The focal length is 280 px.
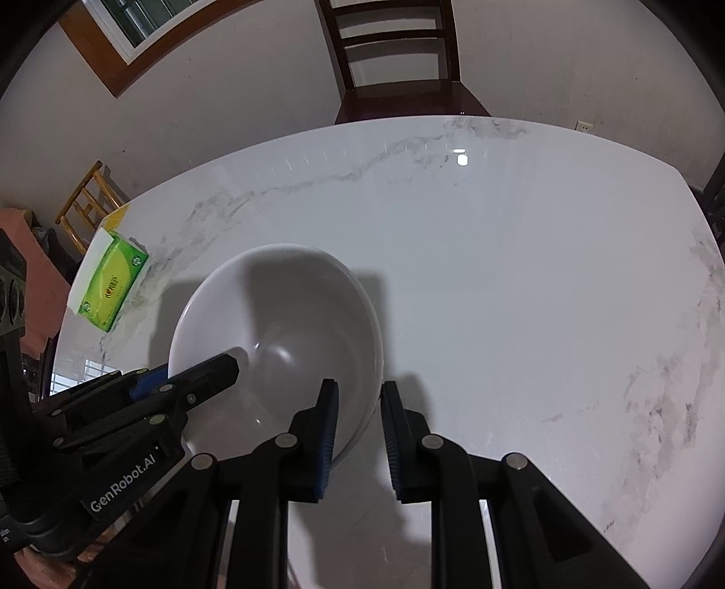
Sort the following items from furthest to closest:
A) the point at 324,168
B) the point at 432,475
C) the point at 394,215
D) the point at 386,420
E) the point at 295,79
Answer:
1. the point at 295,79
2. the point at 324,168
3. the point at 394,215
4. the point at 386,420
5. the point at 432,475

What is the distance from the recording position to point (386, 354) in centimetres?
19.4

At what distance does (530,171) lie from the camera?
0.729ft

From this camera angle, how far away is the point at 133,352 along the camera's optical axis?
26.2 centimetres

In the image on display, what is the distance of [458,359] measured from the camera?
18.0 cm

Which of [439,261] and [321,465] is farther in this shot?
[439,261]

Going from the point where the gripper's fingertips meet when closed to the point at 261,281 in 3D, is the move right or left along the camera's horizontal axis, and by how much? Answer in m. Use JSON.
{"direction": "left", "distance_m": 0.055}

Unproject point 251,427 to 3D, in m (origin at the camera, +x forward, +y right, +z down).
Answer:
(0.148, -0.064, 0.069)

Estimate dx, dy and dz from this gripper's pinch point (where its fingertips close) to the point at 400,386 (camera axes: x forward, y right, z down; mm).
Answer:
(54, 28, 13)

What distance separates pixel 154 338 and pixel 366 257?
25.5 centimetres

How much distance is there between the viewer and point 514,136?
0.804 ft

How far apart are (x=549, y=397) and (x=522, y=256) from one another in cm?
11.2

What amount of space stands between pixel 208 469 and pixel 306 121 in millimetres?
1033

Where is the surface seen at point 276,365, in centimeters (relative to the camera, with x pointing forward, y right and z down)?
(17.0, -5.2, 3.3)

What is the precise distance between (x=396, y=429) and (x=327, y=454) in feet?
0.08

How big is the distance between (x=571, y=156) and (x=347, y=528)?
1.420 ft

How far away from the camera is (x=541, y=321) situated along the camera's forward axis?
0.17 m

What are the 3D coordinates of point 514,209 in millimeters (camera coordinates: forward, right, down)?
(211, 143, -95)

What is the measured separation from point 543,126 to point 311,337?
38.8cm

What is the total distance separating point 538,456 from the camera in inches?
5.57

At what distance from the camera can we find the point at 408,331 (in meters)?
0.20

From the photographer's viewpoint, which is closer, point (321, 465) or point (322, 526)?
point (321, 465)

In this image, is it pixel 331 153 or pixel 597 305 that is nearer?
pixel 597 305

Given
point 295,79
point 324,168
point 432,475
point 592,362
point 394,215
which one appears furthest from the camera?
point 295,79

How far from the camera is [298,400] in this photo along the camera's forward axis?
0.530ft

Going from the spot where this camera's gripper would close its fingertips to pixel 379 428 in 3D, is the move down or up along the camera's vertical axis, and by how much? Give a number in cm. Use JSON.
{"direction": "down", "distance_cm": 4.1}

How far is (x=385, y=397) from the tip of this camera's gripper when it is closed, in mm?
26
